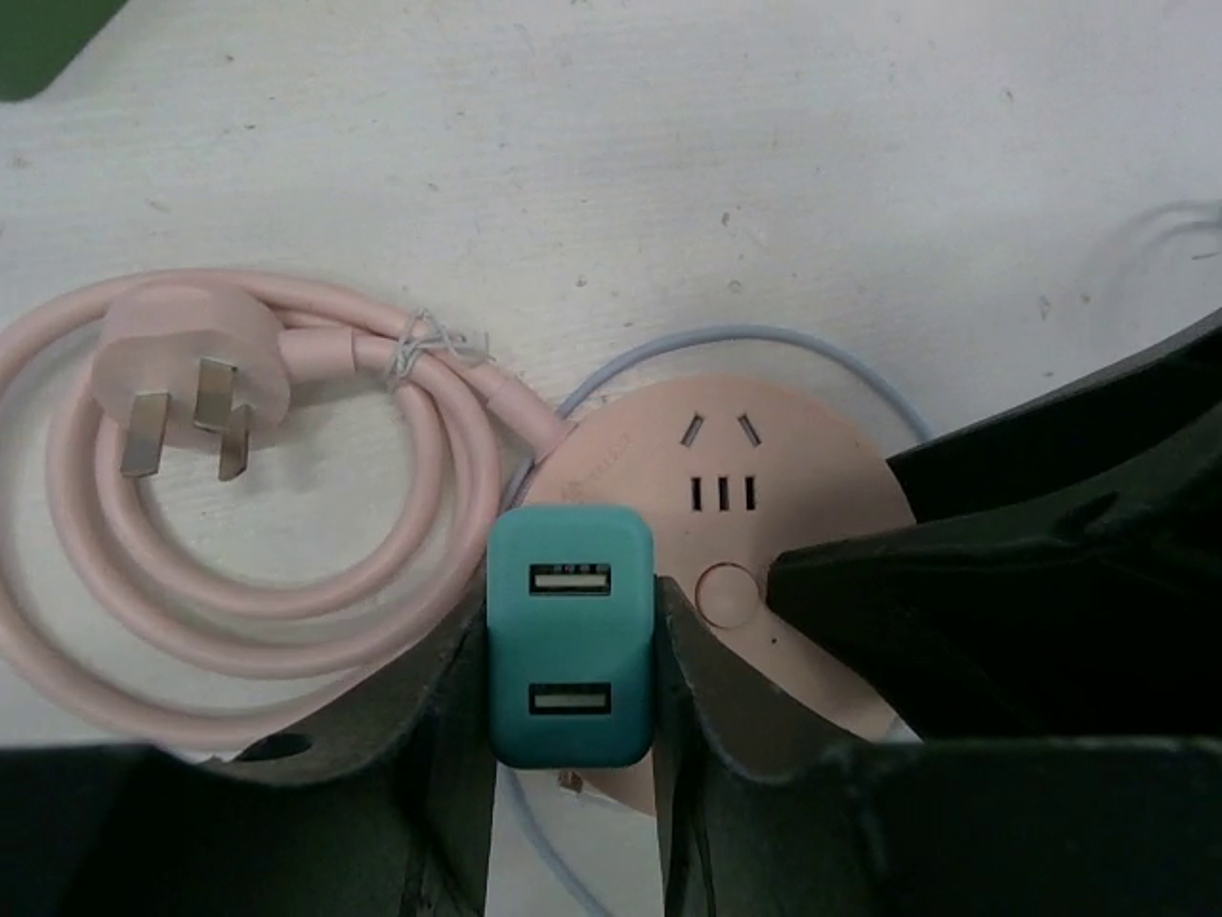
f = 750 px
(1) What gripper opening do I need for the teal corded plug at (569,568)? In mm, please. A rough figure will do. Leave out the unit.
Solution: 25
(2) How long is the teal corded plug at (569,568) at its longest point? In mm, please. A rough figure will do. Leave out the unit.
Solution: 40
